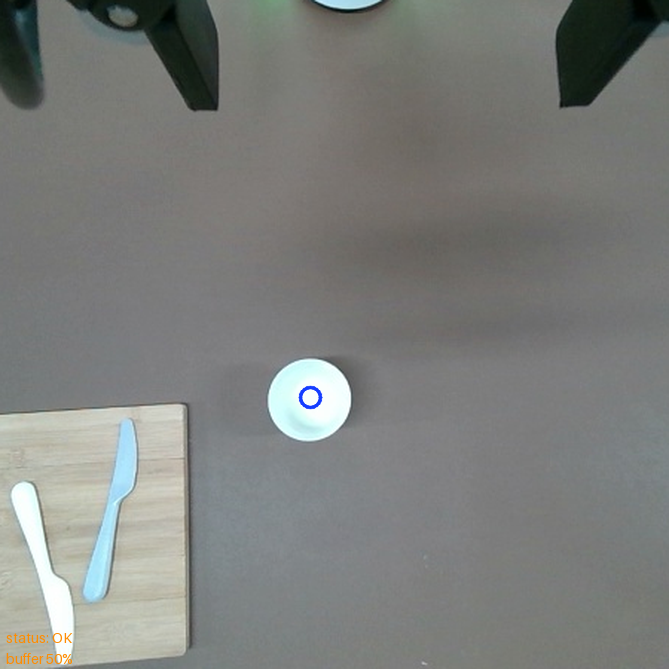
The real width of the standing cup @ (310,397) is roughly 81 mm.
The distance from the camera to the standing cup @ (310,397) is 565 mm.
